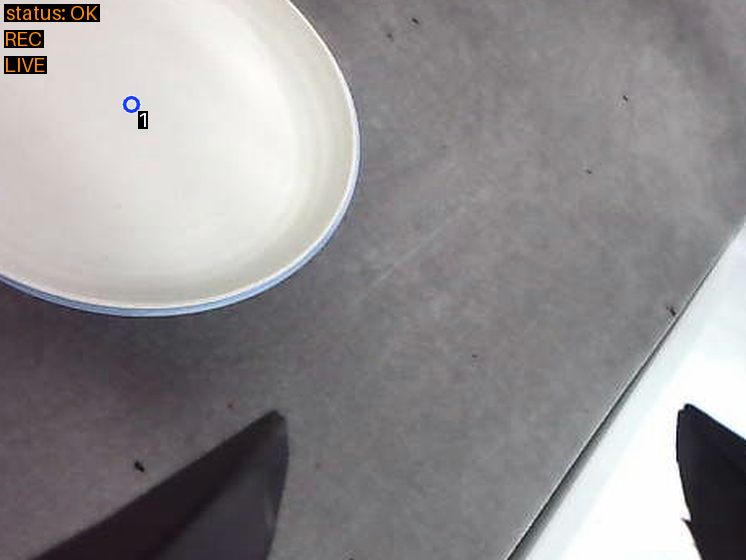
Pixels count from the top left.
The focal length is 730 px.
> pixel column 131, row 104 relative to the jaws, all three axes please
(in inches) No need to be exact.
left: 6in / up: 1in / forward: 9in
